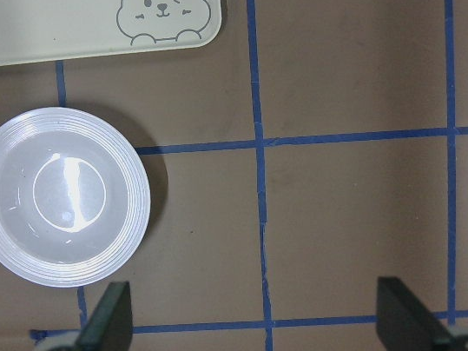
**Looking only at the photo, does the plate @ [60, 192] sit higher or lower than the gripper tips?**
higher

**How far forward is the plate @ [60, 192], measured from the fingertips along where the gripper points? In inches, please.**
14

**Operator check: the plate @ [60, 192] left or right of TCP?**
left

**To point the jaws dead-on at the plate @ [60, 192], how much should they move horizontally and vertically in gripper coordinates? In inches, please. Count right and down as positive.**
(-9, 2)

